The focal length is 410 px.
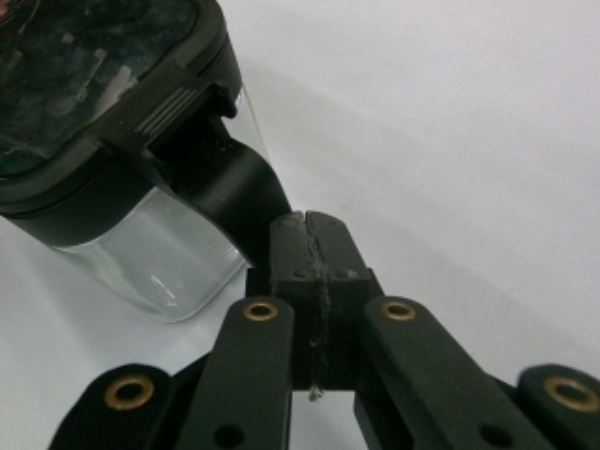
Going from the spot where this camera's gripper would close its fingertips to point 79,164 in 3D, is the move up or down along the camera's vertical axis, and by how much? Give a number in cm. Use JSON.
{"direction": "up", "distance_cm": 1.9}

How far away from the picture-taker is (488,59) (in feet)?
0.652

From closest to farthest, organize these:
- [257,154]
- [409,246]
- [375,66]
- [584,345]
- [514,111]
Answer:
[257,154]
[584,345]
[409,246]
[514,111]
[375,66]

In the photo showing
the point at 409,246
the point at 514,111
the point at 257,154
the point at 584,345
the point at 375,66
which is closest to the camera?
the point at 257,154

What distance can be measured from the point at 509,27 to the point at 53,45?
205mm

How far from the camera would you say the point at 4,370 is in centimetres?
15.3

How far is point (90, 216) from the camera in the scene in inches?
3.50

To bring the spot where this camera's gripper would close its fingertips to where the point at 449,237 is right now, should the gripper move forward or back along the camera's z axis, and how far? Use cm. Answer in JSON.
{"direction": "forward", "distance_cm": 4.2}

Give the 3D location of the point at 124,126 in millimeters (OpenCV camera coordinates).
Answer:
(-37, -21, 83)

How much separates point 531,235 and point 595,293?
0.026 m

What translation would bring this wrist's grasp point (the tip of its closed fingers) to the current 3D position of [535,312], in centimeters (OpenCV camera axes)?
(7.5, 2.2, 2.4)

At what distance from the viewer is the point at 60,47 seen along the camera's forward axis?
10.0 cm

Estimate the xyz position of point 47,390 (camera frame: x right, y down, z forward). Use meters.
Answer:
(-0.095, 0.063, 0.146)

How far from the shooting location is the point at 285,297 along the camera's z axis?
0.076m

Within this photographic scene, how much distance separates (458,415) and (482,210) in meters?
0.122

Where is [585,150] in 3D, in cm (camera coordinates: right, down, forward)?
(11.0, -2.9, 16.5)

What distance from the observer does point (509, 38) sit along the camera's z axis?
0.669 feet

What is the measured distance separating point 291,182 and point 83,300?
0.101m

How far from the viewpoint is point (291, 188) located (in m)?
0.178

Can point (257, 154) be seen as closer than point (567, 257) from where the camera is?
Yes

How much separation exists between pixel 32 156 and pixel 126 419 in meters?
0.063

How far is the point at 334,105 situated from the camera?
0.199 metres

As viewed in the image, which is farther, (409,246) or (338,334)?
(409,246)

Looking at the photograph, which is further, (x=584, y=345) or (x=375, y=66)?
(x=375, y=66)

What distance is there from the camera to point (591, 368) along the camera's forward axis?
126 millimetres

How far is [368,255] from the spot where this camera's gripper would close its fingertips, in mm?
49

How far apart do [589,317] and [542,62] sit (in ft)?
0.394
